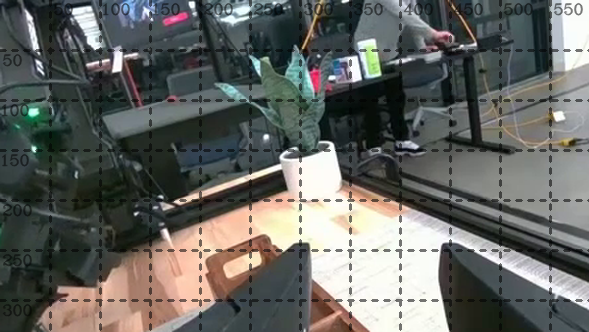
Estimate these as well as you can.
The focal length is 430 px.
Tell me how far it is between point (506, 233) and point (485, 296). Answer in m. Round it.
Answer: 0.4 m
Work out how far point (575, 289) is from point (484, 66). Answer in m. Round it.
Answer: 4.4 m
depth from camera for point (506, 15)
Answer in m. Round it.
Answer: 4.2 m
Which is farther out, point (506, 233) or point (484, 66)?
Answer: point (484, 66)
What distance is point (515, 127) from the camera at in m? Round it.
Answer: 3.3 m
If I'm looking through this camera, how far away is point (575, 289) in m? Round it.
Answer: 0.3 m
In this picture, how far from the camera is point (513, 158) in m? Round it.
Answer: 2.8 m
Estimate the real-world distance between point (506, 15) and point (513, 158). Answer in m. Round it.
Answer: 2.1 m
